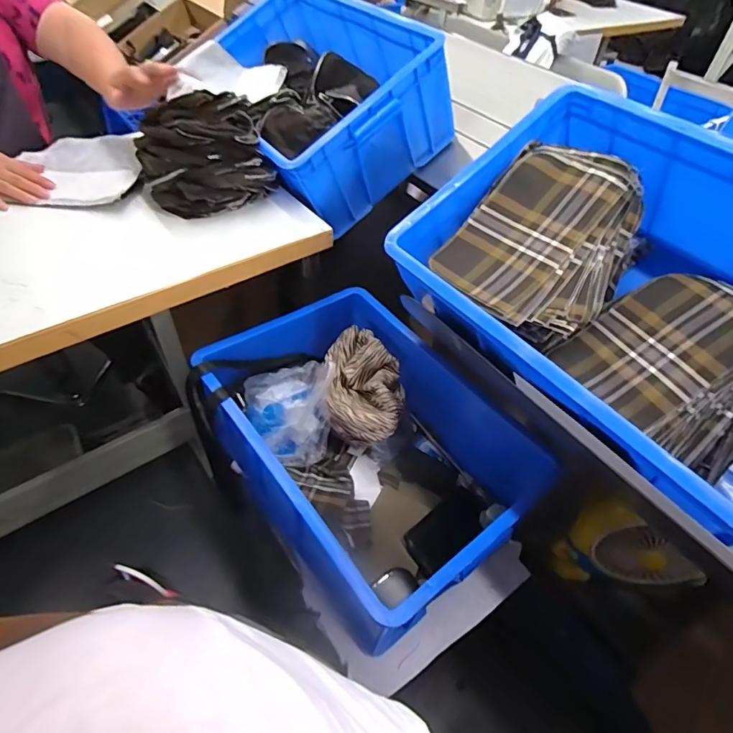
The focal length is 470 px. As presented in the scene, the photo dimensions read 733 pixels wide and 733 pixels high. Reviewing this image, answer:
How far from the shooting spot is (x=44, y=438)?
114.3 cm

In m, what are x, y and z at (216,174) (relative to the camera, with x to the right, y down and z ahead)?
(-0.235, -0.301, 0.735)

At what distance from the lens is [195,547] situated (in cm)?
119.8

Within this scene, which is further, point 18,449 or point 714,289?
point 18,449

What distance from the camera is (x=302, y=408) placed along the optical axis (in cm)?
77.1

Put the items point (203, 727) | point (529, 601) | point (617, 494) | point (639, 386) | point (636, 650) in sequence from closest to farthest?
point (203, 727) → point (639, 386) → point (617, 494) → point (636, 650) → point (529, 601)

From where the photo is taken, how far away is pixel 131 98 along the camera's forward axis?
2.482ft

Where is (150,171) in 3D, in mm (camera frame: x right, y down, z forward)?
(-343, -310, 744)

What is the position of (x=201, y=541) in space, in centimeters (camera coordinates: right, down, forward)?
(-42.3, 44.8, 119.9)

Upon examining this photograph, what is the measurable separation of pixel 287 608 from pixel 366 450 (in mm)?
541

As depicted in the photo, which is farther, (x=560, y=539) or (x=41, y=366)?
(x=41, y=366)

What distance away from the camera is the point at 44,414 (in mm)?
1268

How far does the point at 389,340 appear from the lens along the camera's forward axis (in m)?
0.89

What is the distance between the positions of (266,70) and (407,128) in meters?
0.41

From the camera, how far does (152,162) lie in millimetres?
735

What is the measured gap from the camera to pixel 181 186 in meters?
0.74

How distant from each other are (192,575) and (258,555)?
0.597ft

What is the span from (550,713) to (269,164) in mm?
1154

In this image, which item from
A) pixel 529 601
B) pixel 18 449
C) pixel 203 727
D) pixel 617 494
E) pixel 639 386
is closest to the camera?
pixel 203 727

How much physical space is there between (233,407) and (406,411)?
0.34m

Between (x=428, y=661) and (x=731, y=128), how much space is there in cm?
117.3

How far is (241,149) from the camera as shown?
0.77m

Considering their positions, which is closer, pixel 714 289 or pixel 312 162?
pixel 714 289
